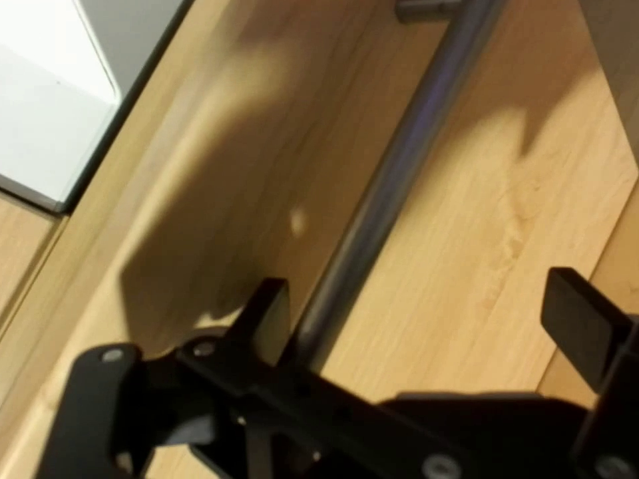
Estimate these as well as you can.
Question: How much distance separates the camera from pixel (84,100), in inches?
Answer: 9.5in

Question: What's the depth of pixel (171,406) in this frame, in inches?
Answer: 4.3in

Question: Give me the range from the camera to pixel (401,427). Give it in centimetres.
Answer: 7.7cm

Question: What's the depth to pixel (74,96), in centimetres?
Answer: 24.1cm

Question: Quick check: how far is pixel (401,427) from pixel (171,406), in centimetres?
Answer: 5.7cm

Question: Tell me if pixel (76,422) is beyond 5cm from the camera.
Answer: yes

